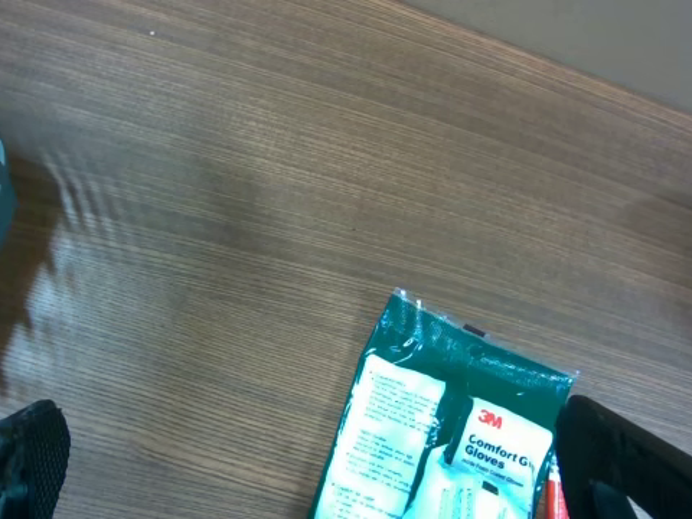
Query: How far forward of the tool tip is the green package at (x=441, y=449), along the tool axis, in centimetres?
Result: 13.2
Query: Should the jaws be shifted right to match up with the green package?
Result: Yes.
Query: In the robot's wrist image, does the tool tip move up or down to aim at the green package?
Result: down
